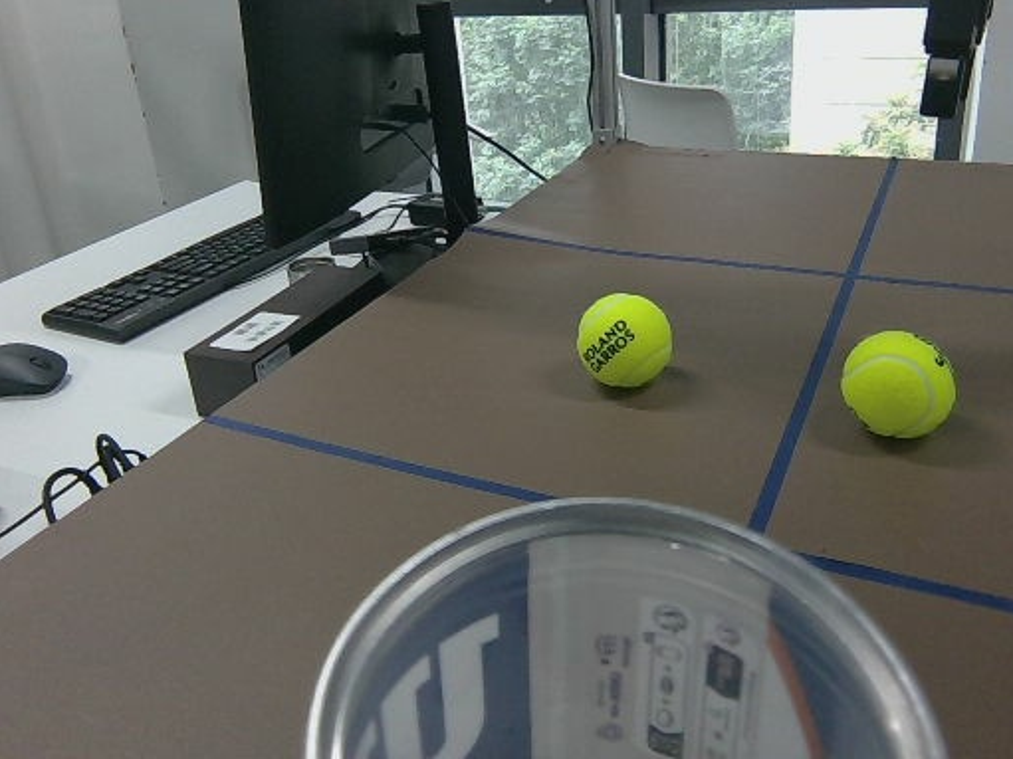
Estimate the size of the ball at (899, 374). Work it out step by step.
Real span ≈ 6.6 cm
Edge pixels: (899, 331), (899, 436)
Span in pixels = 436 − 331 = 105 px
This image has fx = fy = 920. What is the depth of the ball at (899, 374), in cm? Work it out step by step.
Depth = focal length × real span / span in pixels = 920 × 6.6 / 105 = 57.8 cm
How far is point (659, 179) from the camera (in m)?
1.14
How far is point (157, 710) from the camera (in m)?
0.43
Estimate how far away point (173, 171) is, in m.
2.24
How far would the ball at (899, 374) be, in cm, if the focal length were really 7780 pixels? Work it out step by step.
Depth = focal length × real span / span in pixels = 7780 × 6.6 / 105 = 489.0 cm
